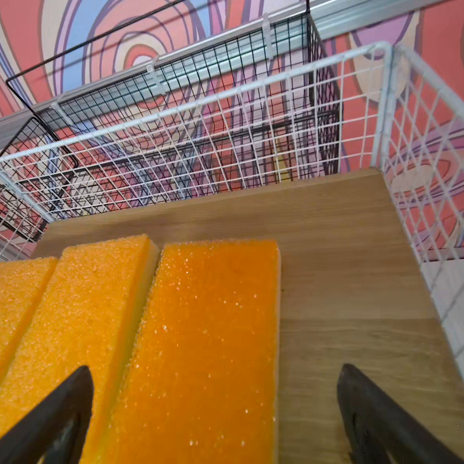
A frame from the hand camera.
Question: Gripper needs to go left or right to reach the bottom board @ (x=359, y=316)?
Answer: right

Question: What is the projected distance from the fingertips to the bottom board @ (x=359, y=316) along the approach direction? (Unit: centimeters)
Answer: about 3.0 cm

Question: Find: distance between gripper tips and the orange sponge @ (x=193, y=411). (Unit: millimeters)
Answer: about 22 mm

